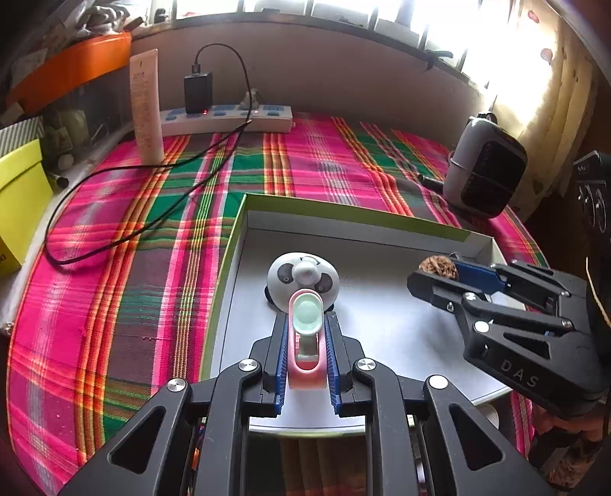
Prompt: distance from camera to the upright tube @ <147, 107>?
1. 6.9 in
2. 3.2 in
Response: 1.

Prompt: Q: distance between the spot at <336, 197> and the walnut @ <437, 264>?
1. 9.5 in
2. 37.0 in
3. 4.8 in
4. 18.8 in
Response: 3.

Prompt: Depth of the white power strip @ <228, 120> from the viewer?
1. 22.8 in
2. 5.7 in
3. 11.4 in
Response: 3.

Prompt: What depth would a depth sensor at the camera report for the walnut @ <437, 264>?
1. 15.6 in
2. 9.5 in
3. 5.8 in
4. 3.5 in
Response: 3.

